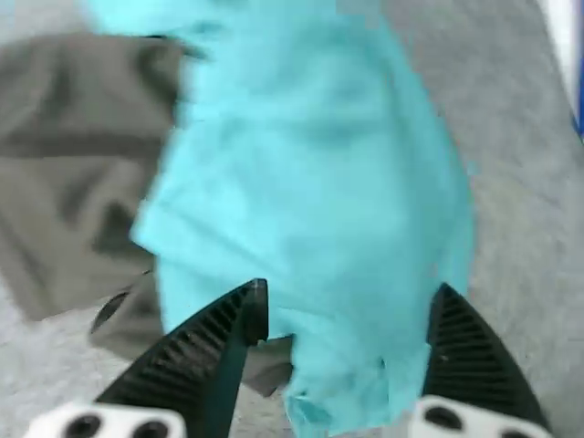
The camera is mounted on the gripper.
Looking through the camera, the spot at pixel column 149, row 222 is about 0.239 m away.
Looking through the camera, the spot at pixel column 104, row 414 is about 0.073 m away.
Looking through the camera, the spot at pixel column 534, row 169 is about 0.247 m away.
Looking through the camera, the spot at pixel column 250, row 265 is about 0.233 m away.
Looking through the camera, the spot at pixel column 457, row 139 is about 0.242 m away.
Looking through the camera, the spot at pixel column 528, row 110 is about 0.241 m away.
